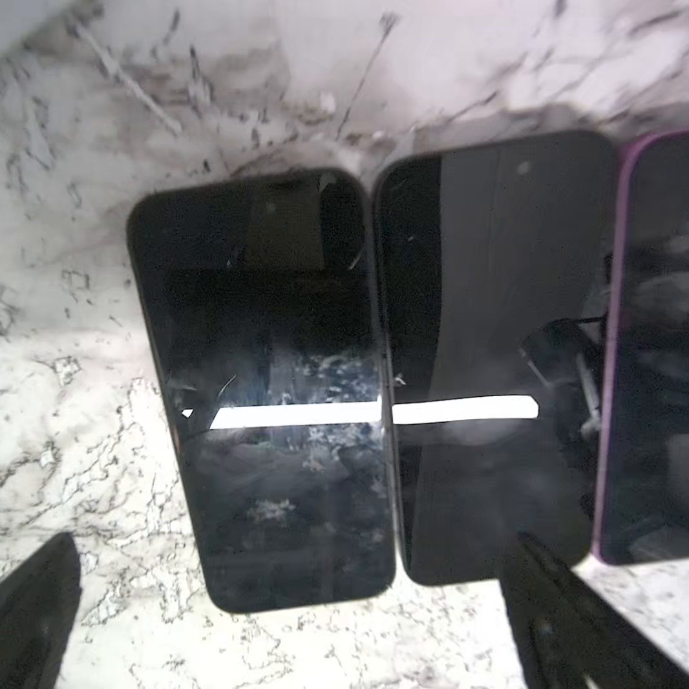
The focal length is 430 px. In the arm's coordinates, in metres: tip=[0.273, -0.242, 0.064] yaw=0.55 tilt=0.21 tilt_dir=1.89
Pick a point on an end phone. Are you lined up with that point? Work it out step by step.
End phone: pixel (267, 384)
Going straight down, the gripper lands at: (274, 430)
Error right in the picture ≈ -0.002 m
Error up in the picture ≈ 0.015 m
Picture right, in the arm's axes = (cos(yaw), sin(yaw)) = (cos(0.55), sin(0.55)) = (0.853, 0.523)
Picture up, in the arm's axes = (-sin(yaw), cos(yaw)) = (-0.523, 0.853)
Move = error right × picture right + error up × picture up = -0.002 × (0.853, 0.523) + 0.015 × (-0.523, 0.853) = (-0.010, 0.012) m
New position = tip + move = (0.273, -0.242) + (-0.010, 0.012) = (0.263, -0.230) m
Length of the move = √((-0.010)² + 0.012²) = 0.016 m
Lined up (within 0.02 m)? 0.016 < 0.02, so yes
